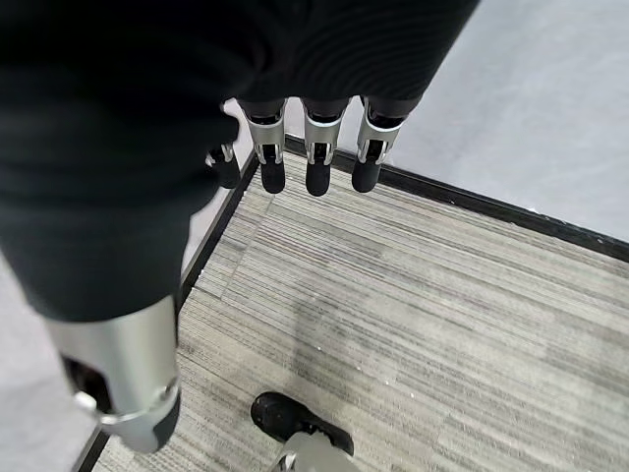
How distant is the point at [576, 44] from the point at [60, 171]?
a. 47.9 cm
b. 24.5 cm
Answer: a
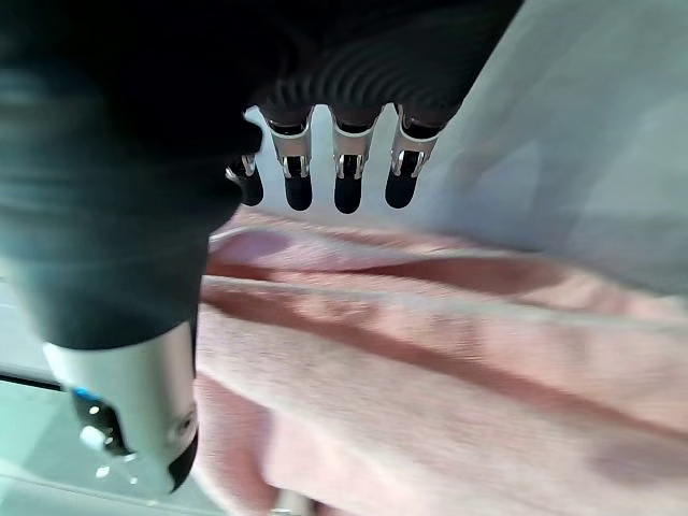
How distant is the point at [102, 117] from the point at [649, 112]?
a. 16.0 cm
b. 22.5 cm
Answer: b
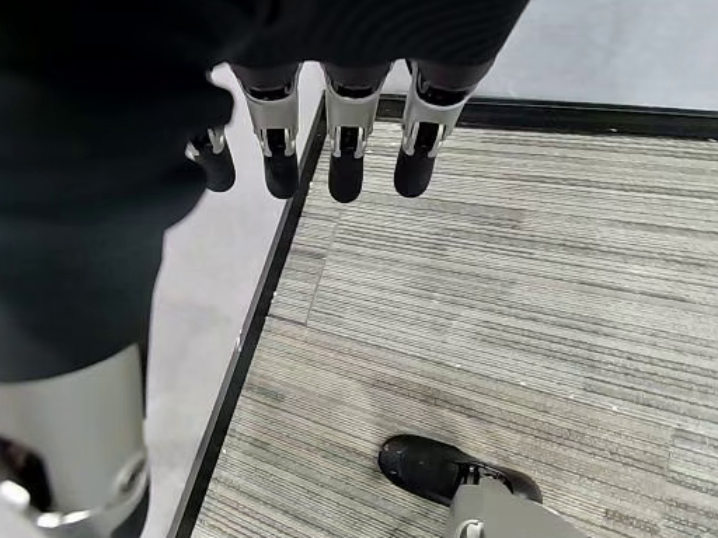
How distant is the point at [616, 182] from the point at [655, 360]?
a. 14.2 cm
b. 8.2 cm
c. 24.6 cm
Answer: c
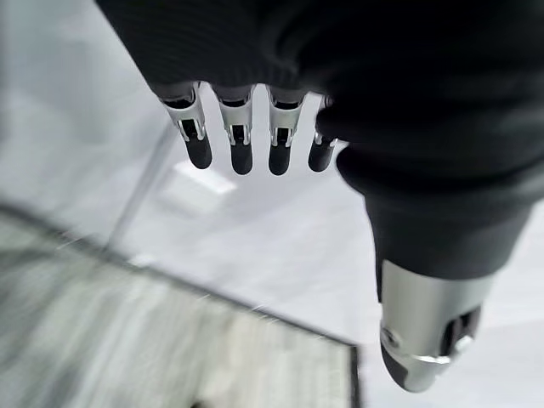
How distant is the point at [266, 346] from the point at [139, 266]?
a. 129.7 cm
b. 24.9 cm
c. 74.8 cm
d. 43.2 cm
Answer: d
